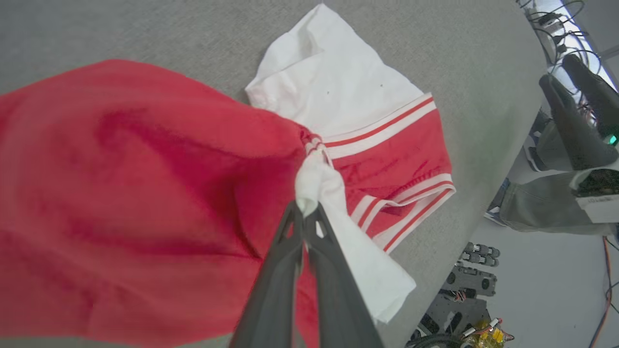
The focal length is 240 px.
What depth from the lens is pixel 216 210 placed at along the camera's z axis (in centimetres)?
15.7

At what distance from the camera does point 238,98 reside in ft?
0.579

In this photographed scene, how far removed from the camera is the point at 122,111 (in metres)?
0.133

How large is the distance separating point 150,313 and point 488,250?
0.605m

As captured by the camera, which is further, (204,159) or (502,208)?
(502,208)

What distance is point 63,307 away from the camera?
129 millimetres

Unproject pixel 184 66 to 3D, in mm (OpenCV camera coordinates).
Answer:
(-89, -72, 169)

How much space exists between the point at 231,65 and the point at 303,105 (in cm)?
6.2

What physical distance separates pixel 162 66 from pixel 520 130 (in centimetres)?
42.0

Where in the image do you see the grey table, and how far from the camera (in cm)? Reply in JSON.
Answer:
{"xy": [459, 48], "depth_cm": 26.4}

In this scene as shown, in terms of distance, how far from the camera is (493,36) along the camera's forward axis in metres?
0.291

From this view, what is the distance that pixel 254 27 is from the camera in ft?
0.615

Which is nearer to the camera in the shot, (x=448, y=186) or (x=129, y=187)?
(x=129, y=187)

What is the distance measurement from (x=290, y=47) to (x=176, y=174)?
13.1cm

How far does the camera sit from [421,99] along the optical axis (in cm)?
20.7

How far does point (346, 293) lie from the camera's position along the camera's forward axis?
0.060 m

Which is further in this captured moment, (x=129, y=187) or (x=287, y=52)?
(x=287, y=52)

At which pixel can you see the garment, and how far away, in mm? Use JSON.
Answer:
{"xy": [121, 193], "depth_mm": 139}

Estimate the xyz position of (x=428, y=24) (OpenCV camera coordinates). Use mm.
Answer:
(129, -153, 249)

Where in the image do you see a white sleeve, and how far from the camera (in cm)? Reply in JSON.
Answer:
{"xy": [333, 81], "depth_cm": 19.8}
